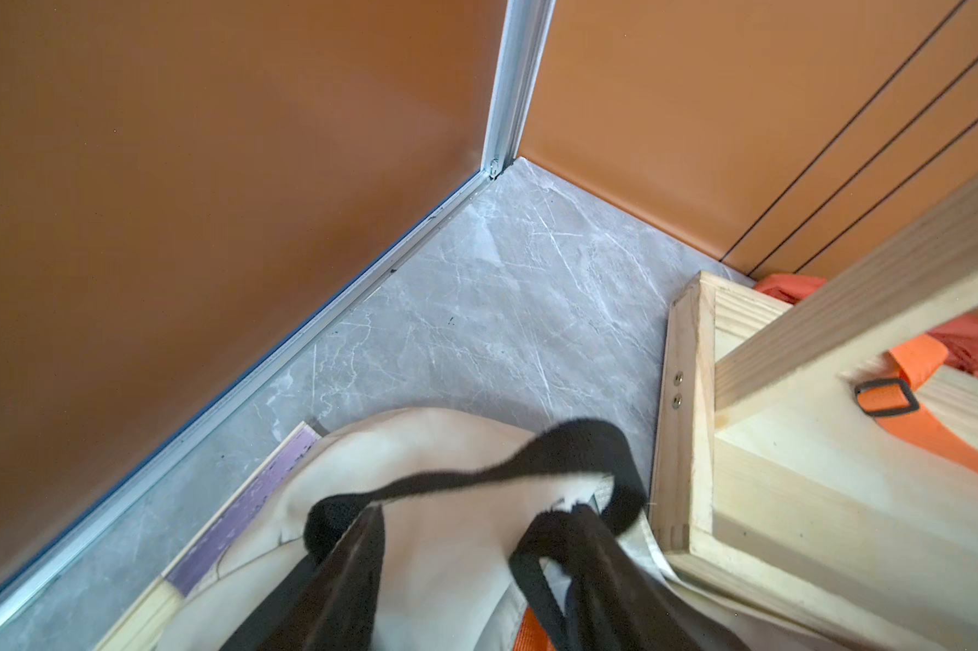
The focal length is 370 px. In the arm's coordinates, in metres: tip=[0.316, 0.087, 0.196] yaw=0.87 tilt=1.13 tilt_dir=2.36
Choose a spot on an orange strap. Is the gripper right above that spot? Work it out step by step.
Orange strap: pixel (874, 399)
Where the gripper would land: (429, 579)
Error right in the image ≈ 0.394 m
Error up in the image ≈ 0.131 m
Image right, in the arm's axes = (cos(yaw), sin(yaw)) = (cos(0.87), sin(0.87)) = (0.645, 0.764)
Image up, in the arm's axes = (-sin(yaw), cos(yaw)) = (-0.764, 0.645)
Move = error right × image right + error up × image up = 0.394 × (0.645, 0.764) + 0.131 × (-0.764, 0.645) = (0.154, 0.386) m
New position = tip + move = (0.316, 0.087) + (0.154, 0.386) = (0.470, 0.473) m
Length of the move = √(0.154² + 0.386²) = 0.416 m
Lined up (within 0.02 m)? 0.416 ≥ 0.02, so no
